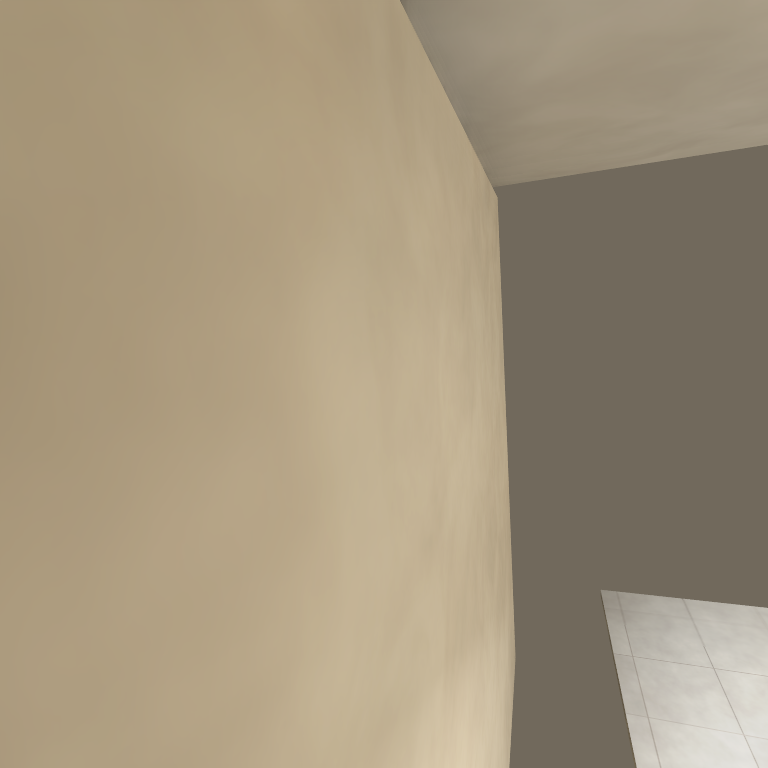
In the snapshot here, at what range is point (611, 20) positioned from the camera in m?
0.844

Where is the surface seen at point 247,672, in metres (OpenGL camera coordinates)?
(-0.083, -0.176, -0.283)

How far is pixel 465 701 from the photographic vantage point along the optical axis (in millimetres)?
1034

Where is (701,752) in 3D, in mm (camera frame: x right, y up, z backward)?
(1462, -1696, -2128)

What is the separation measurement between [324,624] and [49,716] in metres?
0.238

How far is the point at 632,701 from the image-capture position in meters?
2.409

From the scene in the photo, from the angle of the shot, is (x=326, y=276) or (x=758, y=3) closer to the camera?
(x=326, y=276)

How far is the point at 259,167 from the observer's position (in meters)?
0.307

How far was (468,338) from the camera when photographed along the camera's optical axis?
1.207 metres

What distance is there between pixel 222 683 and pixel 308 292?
26.7 cm

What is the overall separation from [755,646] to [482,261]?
2884 mm

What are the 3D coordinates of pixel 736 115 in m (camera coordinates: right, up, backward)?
(1.122, 0.854, -1.471)

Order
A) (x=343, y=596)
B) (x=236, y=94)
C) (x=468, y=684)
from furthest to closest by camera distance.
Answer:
(x=468, y=684) > (x=343, y=596) > (x=236, y=94)

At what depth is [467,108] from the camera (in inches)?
47.43

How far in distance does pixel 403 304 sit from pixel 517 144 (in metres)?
1.249

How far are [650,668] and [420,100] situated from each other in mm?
3117

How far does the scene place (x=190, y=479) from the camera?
0.789 feet

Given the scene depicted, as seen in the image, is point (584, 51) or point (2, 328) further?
point (584, 51)

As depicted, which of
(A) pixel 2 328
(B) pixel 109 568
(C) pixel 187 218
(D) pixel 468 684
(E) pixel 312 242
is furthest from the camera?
(D) pixel 468 684

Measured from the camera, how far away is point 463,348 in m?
1.123

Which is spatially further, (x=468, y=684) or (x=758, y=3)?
(x=468, y=684)

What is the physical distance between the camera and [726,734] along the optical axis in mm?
2198

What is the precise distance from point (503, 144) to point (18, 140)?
1652mm
